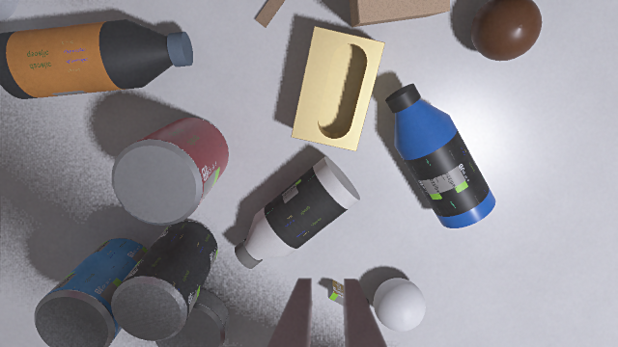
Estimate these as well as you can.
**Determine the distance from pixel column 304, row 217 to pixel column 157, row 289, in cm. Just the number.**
14.3

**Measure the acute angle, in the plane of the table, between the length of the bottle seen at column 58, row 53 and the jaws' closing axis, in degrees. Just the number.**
5

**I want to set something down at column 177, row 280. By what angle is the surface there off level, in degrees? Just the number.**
90

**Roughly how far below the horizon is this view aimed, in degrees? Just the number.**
72

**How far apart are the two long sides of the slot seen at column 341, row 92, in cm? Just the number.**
3.2

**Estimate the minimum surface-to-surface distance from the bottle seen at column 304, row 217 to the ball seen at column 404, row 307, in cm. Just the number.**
9.9

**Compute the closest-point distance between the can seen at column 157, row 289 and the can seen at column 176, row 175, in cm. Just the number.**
4.3

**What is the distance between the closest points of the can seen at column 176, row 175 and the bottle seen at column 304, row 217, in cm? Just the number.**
5.3

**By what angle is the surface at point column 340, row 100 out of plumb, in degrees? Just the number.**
90

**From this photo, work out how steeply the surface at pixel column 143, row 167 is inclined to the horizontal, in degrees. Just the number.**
0

